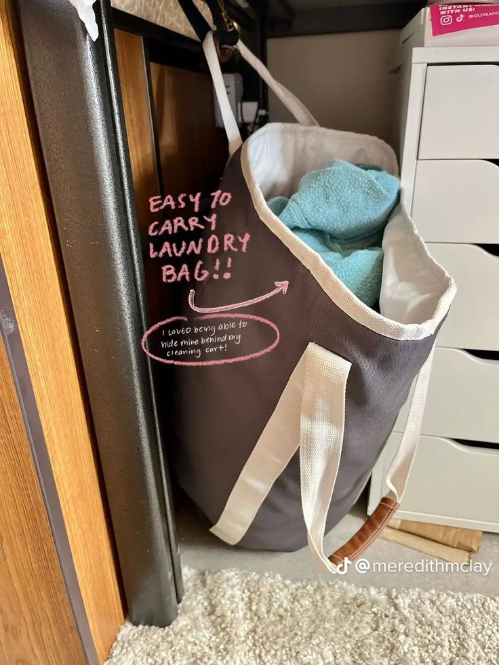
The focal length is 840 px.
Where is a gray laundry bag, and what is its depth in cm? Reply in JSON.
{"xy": [306, 354], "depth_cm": 114.3}
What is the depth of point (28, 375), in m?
1.05
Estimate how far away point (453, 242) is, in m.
1.32
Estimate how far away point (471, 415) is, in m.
1.45
